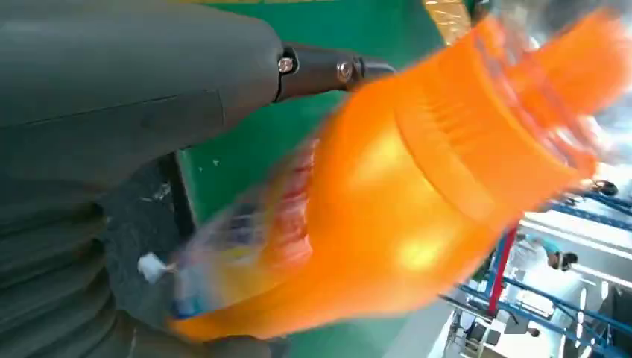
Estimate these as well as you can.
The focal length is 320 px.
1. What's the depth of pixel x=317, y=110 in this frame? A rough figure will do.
~0.36 m
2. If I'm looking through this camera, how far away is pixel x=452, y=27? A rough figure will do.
~0.42 m
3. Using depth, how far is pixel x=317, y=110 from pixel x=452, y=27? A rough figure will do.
~0.23 m
